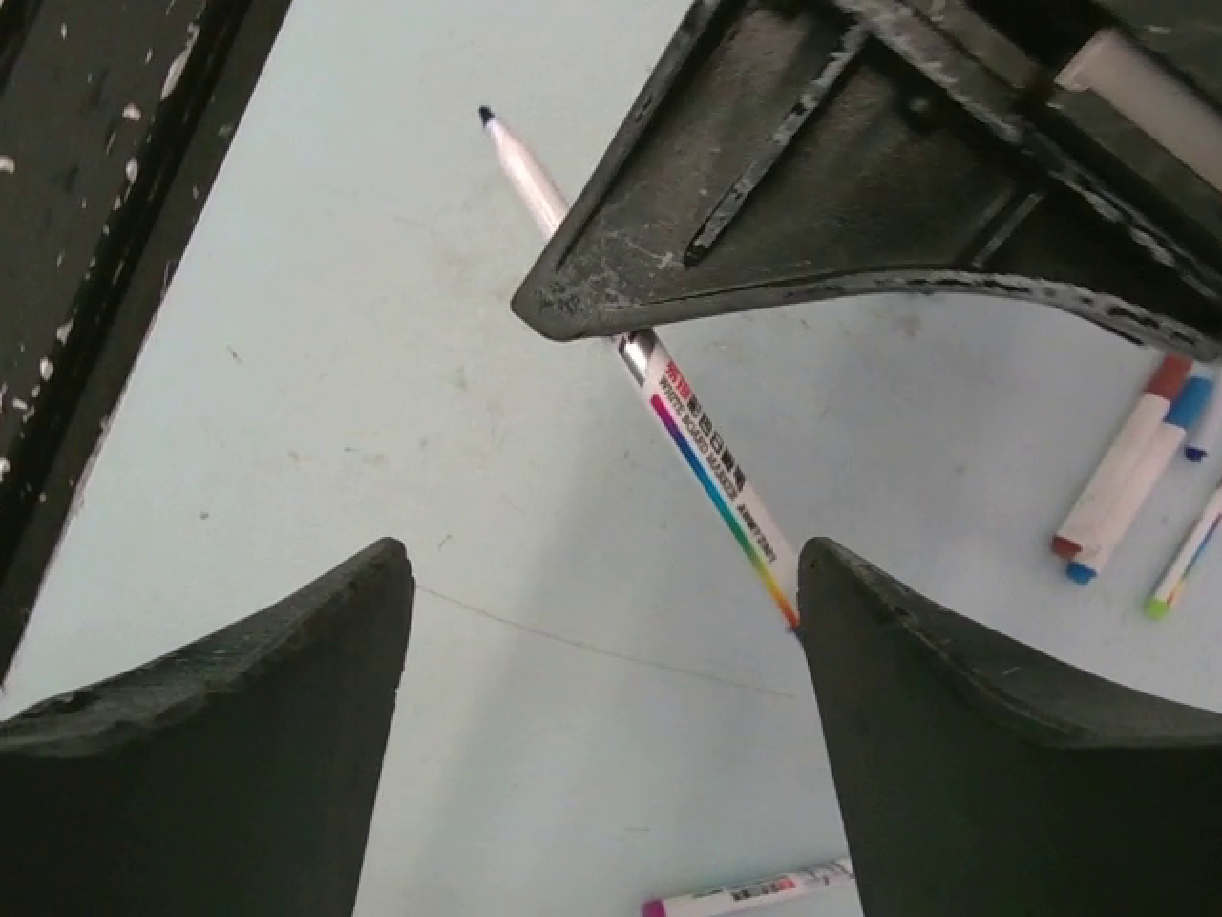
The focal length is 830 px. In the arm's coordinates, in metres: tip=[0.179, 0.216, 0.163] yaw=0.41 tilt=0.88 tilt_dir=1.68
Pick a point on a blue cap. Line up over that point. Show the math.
Blue cap: pixel (1190, 402)
Where the gripper would land: (459, 485)
Gap right in the picture ≈ 0.358 m
Gap up in the picture ≈ 0.028 m
Picture right, in the arm's axes = (cos(yaw), sin(yaw)) = (cos(0.41), sin(0.41)) = (0.917, 0.399)
Picture up, in the arm's axes = (-sin(yaw), cos(yaw)) = (-0.399, 0.917)
Move = gap right × picture right + gap up × picture up = 0.358 × (0.917, 0.399) + 0.028 × (-0.399, 0.917) = (0.317, 0.169) m
Goal = tip + move = (0.179, 0.216) + (0.317, 0.169) = (0.496, 0.385) m
Length of the move = √(0.317² + 0.169²) = 0.359 m
Lined up to begin with (within 0.02 m)? 0.359 ≥ 0.02, so no
